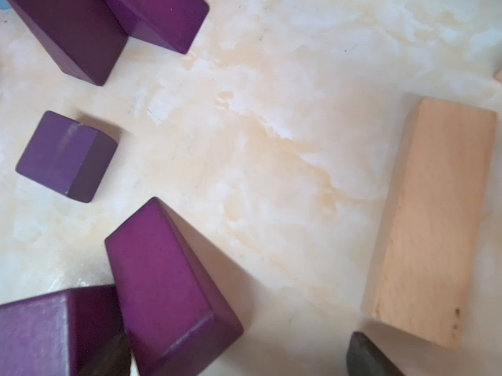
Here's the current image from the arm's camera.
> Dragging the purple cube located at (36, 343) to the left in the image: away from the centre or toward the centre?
Away from the centre
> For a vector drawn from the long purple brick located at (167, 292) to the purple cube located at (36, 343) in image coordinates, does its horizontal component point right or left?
Left
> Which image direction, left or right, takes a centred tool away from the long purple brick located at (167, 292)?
Right
